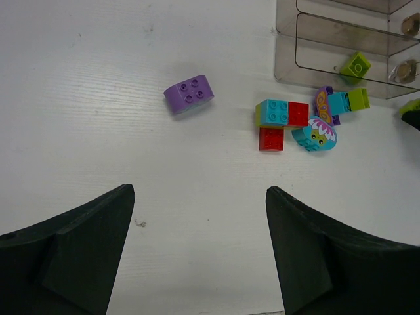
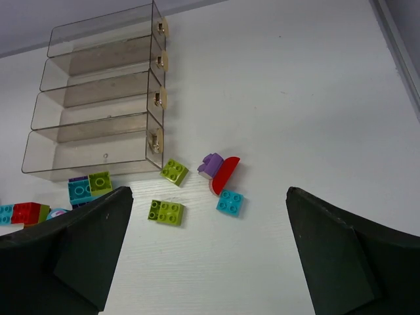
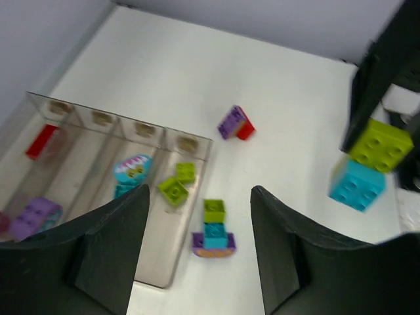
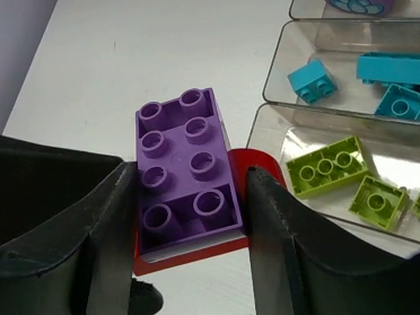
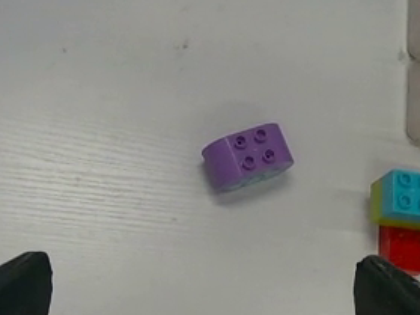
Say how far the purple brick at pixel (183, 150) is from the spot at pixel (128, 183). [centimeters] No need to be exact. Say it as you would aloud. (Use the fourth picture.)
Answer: three centimetres
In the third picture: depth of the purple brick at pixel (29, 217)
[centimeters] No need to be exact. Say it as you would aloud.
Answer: thirty-four centimetres
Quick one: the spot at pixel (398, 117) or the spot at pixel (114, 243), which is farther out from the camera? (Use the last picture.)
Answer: the spot at pixel (398, 117)
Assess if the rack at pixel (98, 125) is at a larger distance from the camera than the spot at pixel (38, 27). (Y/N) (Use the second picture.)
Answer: N
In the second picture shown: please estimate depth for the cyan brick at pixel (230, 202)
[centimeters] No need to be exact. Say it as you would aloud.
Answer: thirty-seven centimetres
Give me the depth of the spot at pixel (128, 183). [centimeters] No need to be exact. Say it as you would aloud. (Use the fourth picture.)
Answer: twelve centimetres
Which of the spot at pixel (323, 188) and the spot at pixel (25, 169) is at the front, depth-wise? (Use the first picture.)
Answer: the spot at pixel (25, 169)
